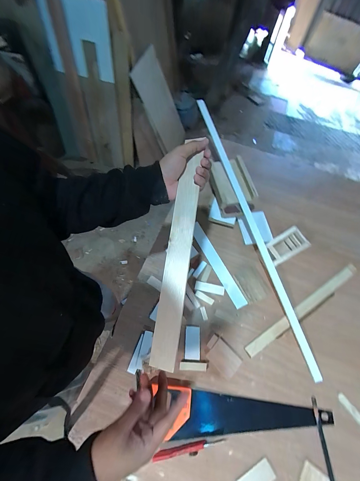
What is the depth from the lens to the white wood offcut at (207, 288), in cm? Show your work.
Opposite edges: (194, 285), (224, 291)
Real span across the view ≈ 9.9 cm
Apparent span = √((224 - 194)² + (291 - 285)²) = 31 px
Focal length ≈ 210 px
Depth = focal length × real span / apparent span = 210 × 9.9 / 31 = 67.1 cm
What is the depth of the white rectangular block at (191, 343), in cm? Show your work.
Opposite edges: (193, 326), (192, 360)
Real span across the view ≈ 10.3 cm
Apparent span = √((193 - 192)² + (360 - 326)²) = 34 px
Depth = focal length × real span / apparent span = 210 × 10.3 / 34 = 63.6 cm
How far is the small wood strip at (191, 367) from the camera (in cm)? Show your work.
Opposite edges: (179, 365), (207, 366)
Real span across the view ≈ 7.9 cm
Apparent span = √((207 - 179)² + (366 - 365)²) = 28 px
Depth = focal length × real span / apparent span = 210 × 7.9 / 28 = 59.2 cm
